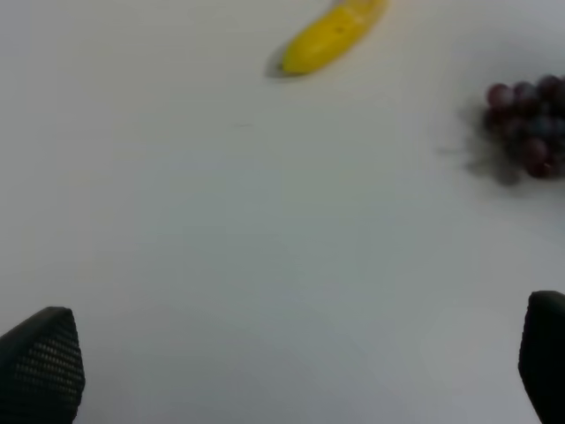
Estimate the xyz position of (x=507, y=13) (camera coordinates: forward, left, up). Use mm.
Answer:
(501, -205, 184)

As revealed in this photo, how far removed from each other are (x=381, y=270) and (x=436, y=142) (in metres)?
0.122

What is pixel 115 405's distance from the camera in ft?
1.093

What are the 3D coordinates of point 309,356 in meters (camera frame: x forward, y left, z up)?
(0.350, -0.016, -0.093)

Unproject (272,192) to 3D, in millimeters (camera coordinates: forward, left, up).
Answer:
(407, 10, 16)

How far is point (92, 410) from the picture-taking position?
0.332 metres

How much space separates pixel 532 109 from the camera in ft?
1.320

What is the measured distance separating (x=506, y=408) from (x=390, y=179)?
0.175 m

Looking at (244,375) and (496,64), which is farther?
(496,64)

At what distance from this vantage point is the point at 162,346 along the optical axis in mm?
351

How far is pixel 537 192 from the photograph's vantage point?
16.20 inches

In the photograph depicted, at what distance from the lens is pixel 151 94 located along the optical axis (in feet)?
1.471

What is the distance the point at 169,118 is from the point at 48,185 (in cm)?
10.5

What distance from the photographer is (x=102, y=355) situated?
0.347m

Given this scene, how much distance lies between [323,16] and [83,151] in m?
0.244

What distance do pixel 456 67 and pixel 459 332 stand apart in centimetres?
23.5

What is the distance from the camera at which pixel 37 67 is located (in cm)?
45.9

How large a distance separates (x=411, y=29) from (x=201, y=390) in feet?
1.170

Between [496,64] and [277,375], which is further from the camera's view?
[496,64]

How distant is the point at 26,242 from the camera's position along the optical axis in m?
0.383
